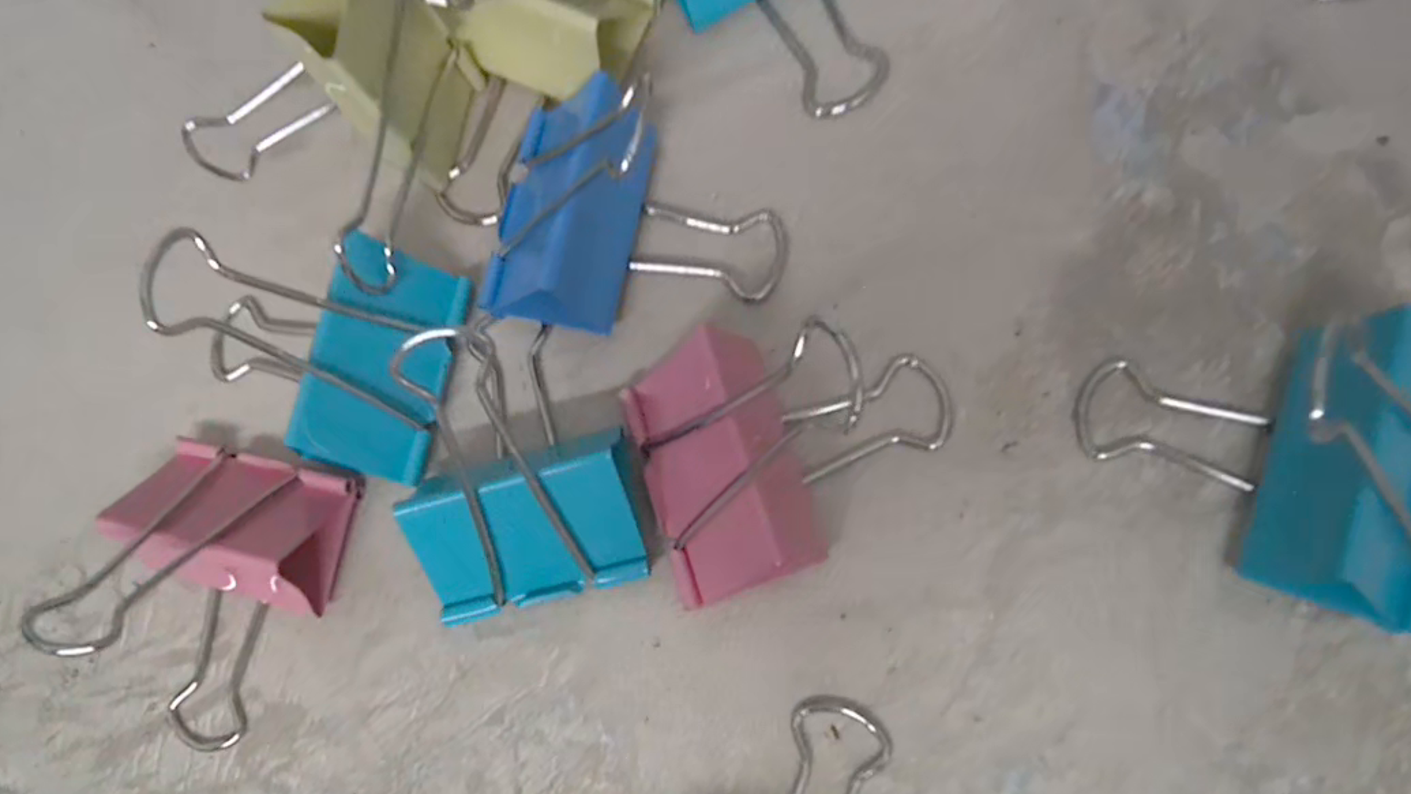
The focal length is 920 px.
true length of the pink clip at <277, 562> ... 5.4 cm
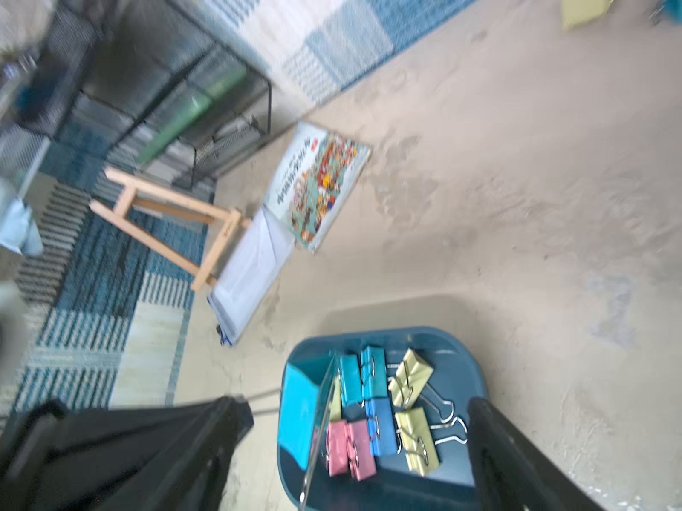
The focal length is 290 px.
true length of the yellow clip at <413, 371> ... 5.6 cm
